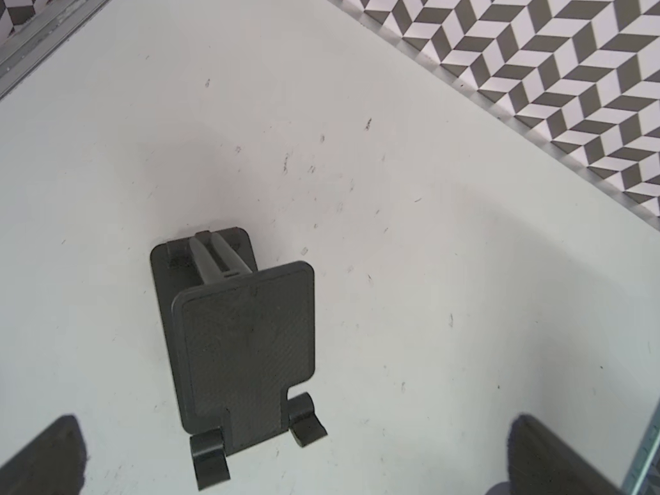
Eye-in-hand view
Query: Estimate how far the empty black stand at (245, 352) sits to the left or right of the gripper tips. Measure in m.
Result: Looks like 0.019 metres to the left.
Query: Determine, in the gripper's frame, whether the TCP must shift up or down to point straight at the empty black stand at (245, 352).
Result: It's down.
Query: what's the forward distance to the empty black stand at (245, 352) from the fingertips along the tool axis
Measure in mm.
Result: 95 millimetres forward.
